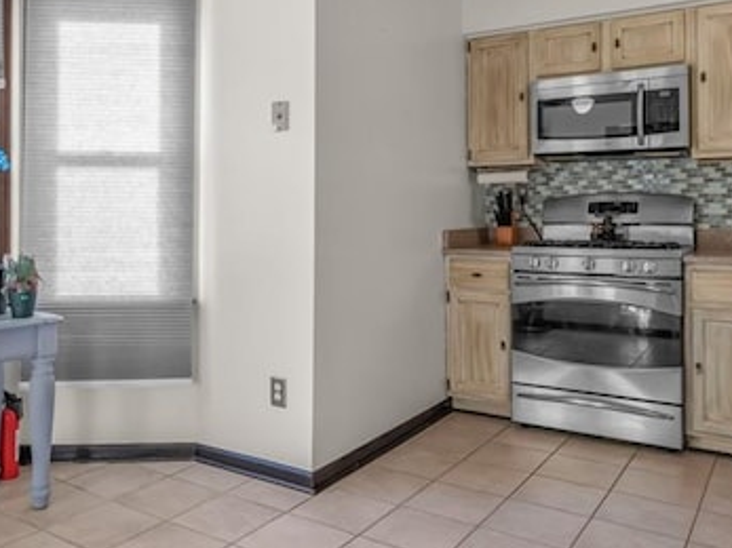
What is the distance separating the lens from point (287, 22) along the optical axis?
283cm

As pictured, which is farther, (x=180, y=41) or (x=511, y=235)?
(x=511, y=235)

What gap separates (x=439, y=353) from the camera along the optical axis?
13.0ft

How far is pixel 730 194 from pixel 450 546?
2.51 m

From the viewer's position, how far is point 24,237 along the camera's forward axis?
115 inches

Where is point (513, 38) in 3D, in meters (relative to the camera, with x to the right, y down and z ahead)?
(0.84, -1.35, 4.05)

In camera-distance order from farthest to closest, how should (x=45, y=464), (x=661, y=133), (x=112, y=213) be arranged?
(x=661, y=133) > (x=112, y=213) > (x=45, y=464)

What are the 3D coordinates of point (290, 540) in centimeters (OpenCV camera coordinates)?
(-27, 90, 246)

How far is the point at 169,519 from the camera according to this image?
8.41ft

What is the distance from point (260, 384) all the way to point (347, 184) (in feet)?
3.08

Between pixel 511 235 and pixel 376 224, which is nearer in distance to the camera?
pixel 376 224

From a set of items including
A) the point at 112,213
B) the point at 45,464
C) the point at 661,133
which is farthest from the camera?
the point at 661,133

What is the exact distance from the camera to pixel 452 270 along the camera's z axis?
3981 millimetres

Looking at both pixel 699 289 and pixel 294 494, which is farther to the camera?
pixel 699 289

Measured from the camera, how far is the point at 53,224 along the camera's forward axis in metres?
2.96

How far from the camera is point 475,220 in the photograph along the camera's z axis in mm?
4400

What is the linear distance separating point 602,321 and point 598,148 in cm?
92

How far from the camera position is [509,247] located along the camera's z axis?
13.7ft

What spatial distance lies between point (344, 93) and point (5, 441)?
6.65ft

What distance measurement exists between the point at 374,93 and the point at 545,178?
151cm

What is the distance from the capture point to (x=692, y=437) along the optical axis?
3.52 m

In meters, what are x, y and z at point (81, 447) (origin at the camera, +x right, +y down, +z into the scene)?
(-1.27, 0.77, 3.08)

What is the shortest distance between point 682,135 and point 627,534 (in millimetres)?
1995
